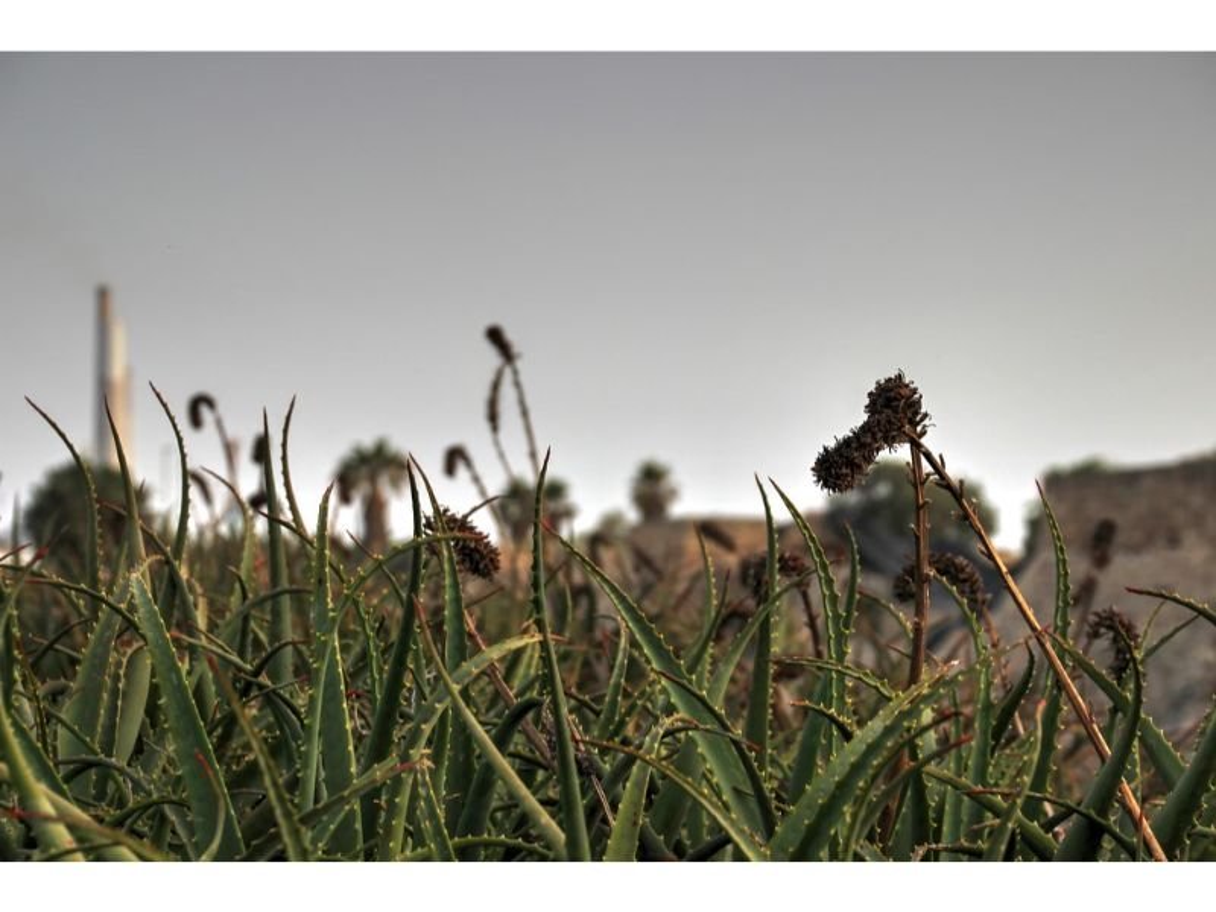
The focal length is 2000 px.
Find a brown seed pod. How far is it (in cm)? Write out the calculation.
Pixel: (467, 544)
Edges: (430, 516), (496, 573)
Span in the image = sqrt((496 - 430)^2 + (573 - 516)^2) = 87 px
Physical span: about 10.9 cm
Distance = focal length * physical span / span in the image = 2000 * 10.9 / 87 = 250.6 cm
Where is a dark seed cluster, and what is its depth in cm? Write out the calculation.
Pixel: (871, 435)
Edges: (821, 487), (915, 386)
Span in the image = sqrt((915 - 821)^2 + (487 - 386)^2) = 138 px
Physical span: about 15.9 cm
Distance = focal length * physical span / span in the image = 2000 * 15.9 / 138 = 230.4 cm
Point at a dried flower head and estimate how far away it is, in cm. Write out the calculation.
Pixel: (950, 575)
Edges: (896, 576), (982, 584)
Span in the image = sqrt((982 - 896)^2 + (584 - 576)^2) = 86 px
Physical span: about 11.7 cm
Distance = focal length * physical span / span in the image = 2000 * 11.7 / 86 = 272.1 cm
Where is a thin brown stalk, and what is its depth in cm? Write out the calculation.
Pixel: (1043, 645)
Edges: (915, 438), (1165, 858)
Span in the image = sqrt((1165 - 915)^2 + (858 - 438)^2) = 489 px
Physical span: about 55.4 cm
Distance = focal length * physical span / span in the image = 2000 * 55.4 / 489 = 226.6 cm
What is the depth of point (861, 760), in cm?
207.7
